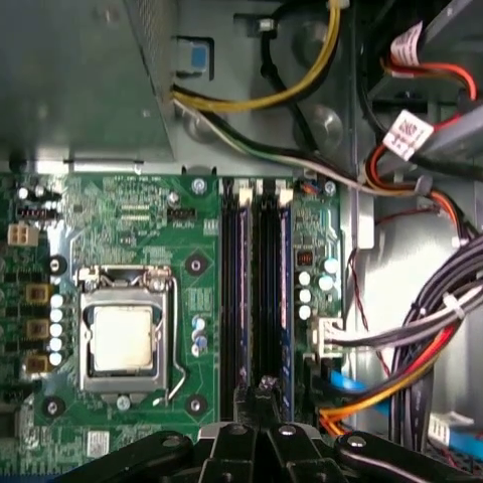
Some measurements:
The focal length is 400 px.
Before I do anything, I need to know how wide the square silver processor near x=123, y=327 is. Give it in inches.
Probably around 1.3 in.
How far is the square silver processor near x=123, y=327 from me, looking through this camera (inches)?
It's 8.2 in away.
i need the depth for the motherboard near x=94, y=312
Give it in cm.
That's 20.8 cm.
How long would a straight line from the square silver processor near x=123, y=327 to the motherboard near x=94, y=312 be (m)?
It comes to 0.017 m.
